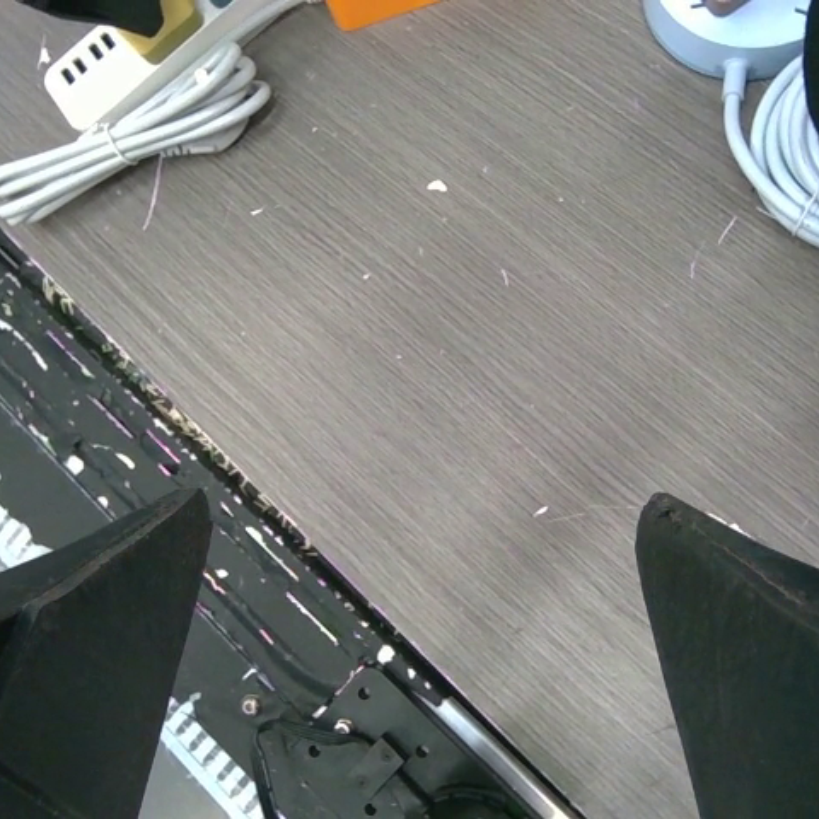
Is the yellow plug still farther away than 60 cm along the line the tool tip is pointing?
no
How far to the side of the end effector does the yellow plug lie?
left 14.9 cm
